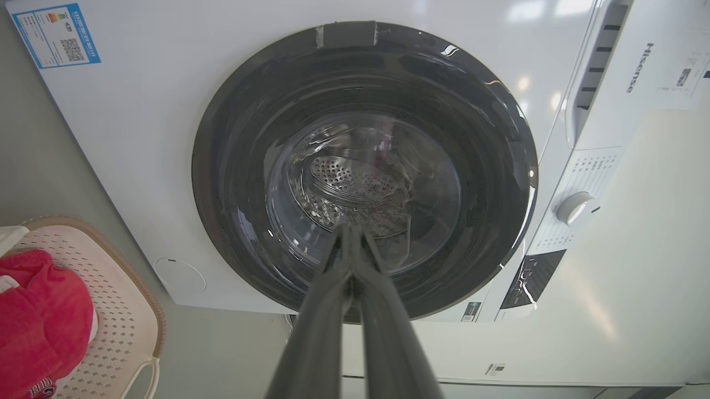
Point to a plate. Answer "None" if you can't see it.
None
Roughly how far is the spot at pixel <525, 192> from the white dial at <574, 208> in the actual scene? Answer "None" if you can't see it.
8.8cm
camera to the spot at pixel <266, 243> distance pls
43.3cm
